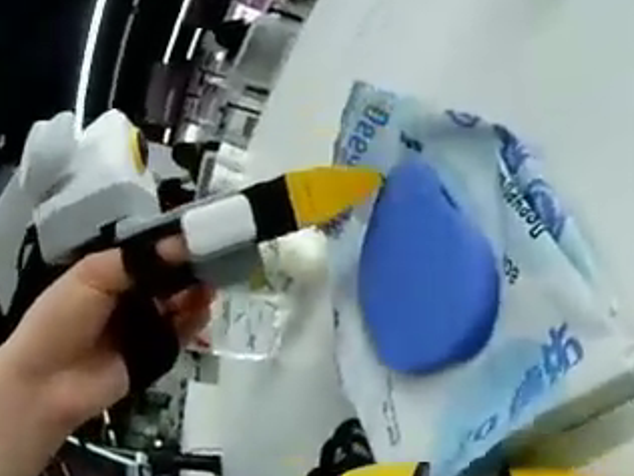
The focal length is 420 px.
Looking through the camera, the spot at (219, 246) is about 19.6 centimeters away.
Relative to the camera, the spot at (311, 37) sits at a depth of 77.2 centimeters.
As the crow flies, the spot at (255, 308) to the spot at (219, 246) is 18.5 centimeters.
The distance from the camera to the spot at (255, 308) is 37.2 centimeters.
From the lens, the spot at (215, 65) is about 339.3 centimeters away.
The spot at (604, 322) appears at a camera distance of 8.0 centimeters.
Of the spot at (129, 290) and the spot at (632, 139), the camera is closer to the spot at (632, 139).
